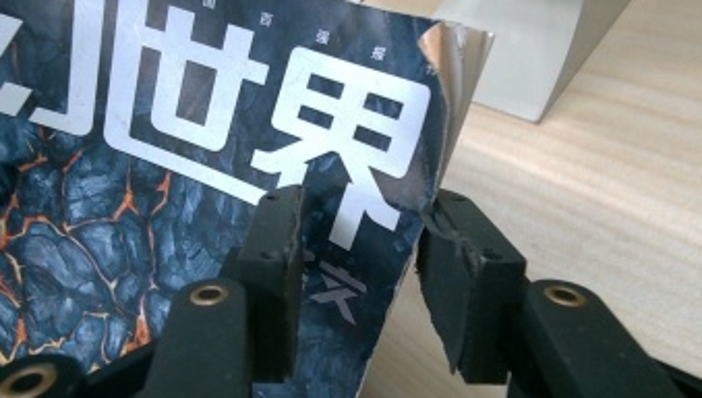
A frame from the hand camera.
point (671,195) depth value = 167 millimeters
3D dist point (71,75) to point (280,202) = 66 millimeters
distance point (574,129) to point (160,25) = 167 millimeters
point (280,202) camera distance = 89 millimeters
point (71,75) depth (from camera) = 107 millimeters
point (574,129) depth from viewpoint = 192 millimeters
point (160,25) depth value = 93 millimeters
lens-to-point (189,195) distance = 103 millimeters
